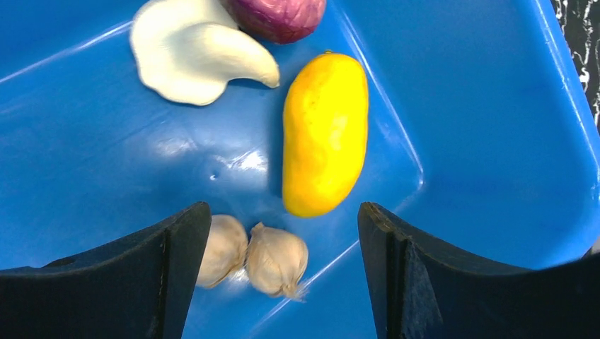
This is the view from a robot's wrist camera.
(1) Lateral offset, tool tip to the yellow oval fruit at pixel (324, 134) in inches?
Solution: right by 1.0 in
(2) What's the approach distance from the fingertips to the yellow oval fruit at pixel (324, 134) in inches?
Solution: 2.5 in
